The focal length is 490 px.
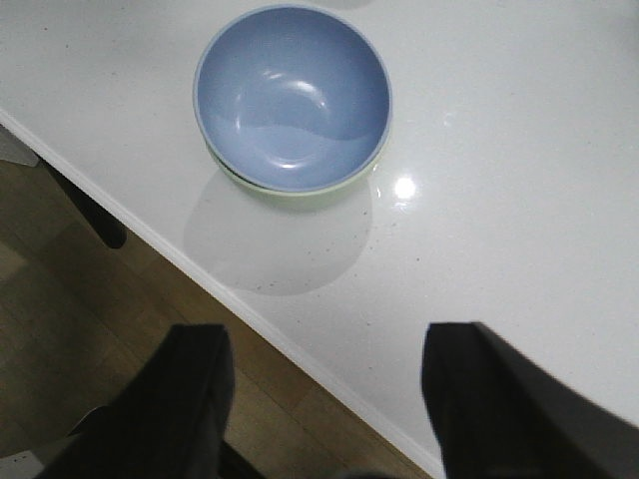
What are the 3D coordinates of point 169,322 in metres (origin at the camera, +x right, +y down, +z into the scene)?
(-0.352, 0.227, 1.181)

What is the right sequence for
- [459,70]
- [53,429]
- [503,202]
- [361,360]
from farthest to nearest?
1. [53,429]
2. [459,70]
3. [503,202]
4. [361,360]

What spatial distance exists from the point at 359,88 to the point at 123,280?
1.030 metres

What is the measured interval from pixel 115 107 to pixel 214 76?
133 mm

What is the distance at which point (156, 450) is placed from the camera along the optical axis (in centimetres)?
7.3

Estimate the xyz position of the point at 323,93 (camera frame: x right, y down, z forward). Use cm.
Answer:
(0.6, -10.6, 38.7)

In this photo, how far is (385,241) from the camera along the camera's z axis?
0.362 m

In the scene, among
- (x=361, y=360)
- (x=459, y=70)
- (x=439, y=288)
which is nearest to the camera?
(x=361, y=360)

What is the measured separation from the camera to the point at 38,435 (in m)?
1.064

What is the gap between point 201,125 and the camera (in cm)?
31.9

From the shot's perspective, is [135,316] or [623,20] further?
[135,316]

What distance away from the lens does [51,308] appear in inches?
47.32

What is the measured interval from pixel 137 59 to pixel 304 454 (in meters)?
0.854

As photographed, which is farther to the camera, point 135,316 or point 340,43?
point 135,316

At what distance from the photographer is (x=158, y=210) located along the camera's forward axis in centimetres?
37.9

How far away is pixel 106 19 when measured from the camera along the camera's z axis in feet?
1.566

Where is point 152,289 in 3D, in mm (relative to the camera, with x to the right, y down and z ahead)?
(-404, 153, 1215)

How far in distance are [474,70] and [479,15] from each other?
0.072 metres

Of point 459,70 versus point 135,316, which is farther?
point 135,316

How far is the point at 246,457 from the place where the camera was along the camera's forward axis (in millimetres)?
1023

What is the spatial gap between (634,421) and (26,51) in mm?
564

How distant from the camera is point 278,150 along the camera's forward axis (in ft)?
1.284

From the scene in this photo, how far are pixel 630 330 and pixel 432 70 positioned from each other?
0.852ft
